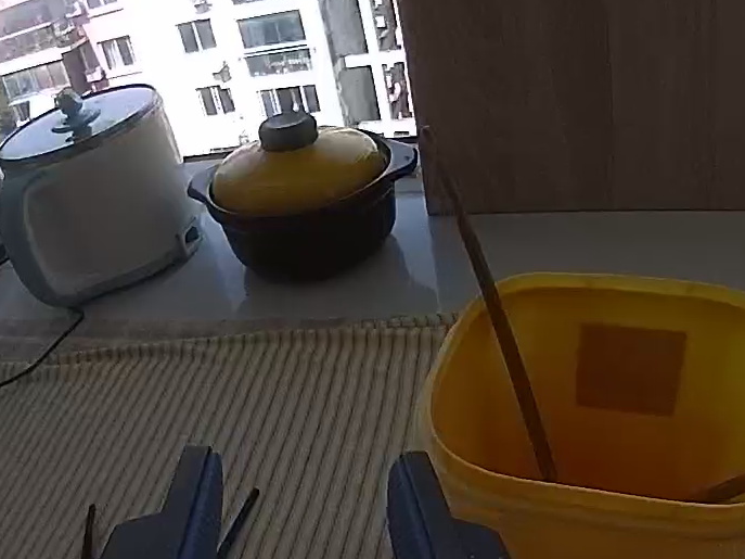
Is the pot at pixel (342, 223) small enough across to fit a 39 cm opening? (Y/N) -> Y.
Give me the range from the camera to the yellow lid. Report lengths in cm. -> 53 cm.
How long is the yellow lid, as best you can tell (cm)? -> 14 cm.
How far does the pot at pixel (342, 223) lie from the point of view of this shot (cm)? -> 52 cm.
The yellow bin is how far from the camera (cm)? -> 27 cm.
